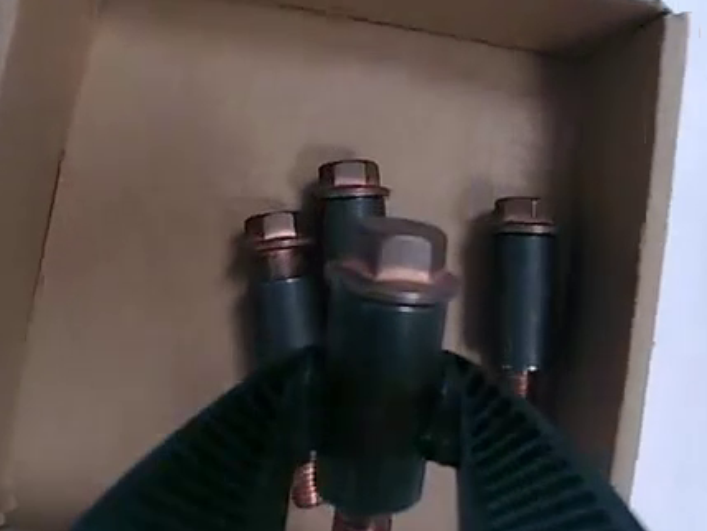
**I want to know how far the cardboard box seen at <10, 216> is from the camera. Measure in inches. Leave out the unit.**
8

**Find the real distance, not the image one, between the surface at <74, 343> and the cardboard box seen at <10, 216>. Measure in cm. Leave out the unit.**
4

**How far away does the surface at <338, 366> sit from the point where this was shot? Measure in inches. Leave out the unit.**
5

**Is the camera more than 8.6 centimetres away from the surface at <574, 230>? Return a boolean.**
True

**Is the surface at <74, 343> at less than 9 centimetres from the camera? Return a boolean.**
False

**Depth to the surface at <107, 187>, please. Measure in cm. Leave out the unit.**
21

